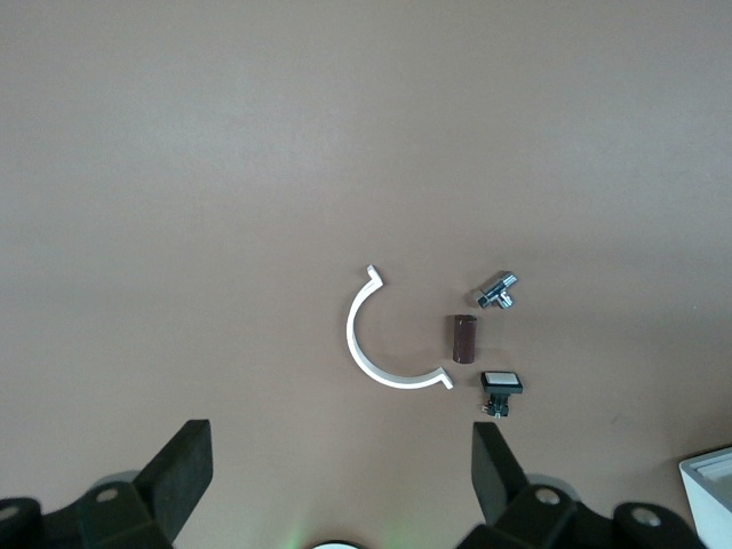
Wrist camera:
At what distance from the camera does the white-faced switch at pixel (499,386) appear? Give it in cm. around 59.5cm
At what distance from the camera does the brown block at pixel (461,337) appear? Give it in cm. around 59.0cm
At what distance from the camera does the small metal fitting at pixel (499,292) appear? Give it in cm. around 58.3cm
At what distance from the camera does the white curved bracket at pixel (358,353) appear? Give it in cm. around 60.7cm
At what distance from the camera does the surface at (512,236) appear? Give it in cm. around 58.3cm
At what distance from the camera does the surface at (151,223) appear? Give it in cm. around 60.3cm
